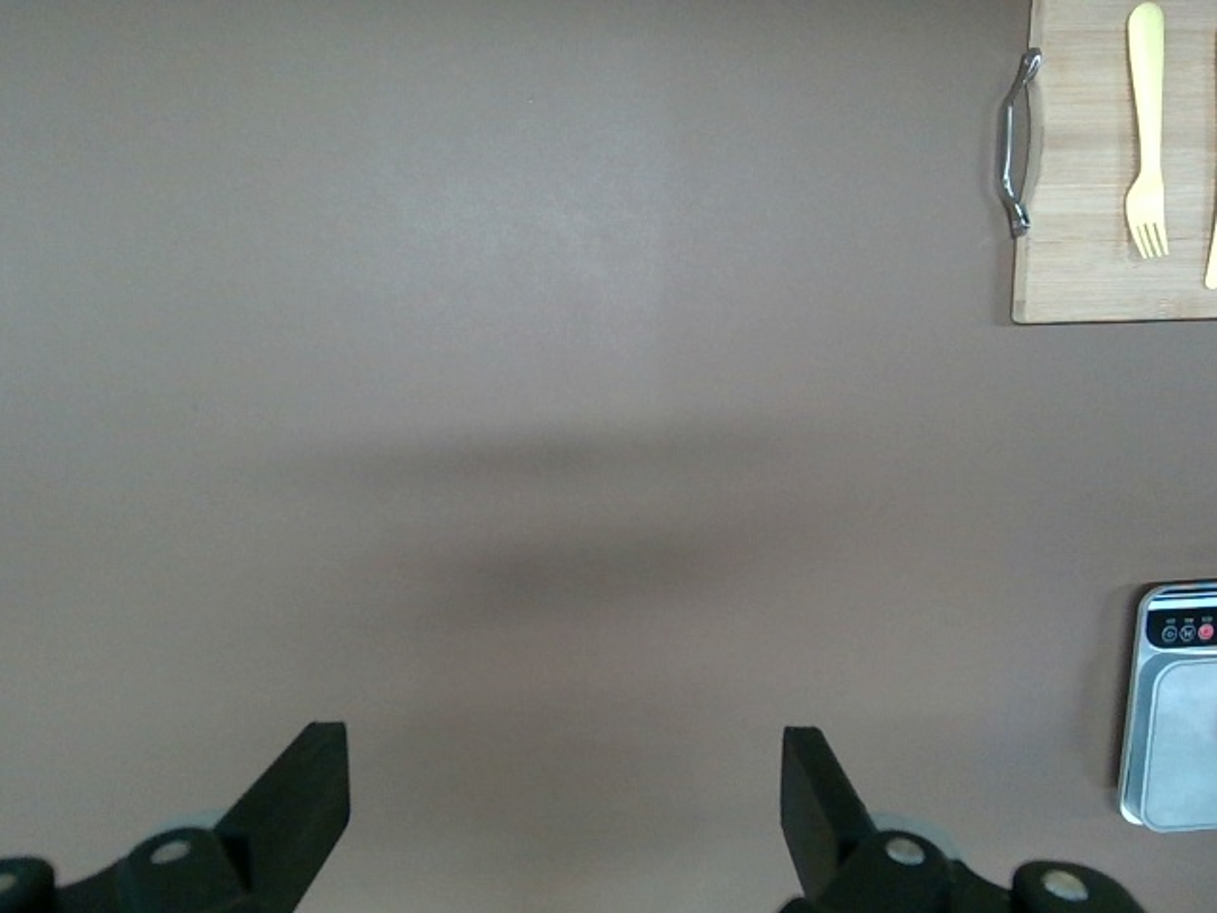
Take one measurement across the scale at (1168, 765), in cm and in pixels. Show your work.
Physical size ≈ 19.6 cm
Edges: (1168, 584), (1168, 830)
Size in the image = 830 - 584 = 246 px
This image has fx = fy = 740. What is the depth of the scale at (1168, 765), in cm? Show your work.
Distance = focal length × physical size / size in the image = 740 × 19.6 / 246 = 59.0 cm
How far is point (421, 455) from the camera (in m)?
0.51
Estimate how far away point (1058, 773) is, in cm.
59.3
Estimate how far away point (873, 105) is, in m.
0.48
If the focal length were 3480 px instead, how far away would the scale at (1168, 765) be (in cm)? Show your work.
Distance = focal length × physical size / size in the image = 3480 × 19.6 / 246 = 277.3 cm
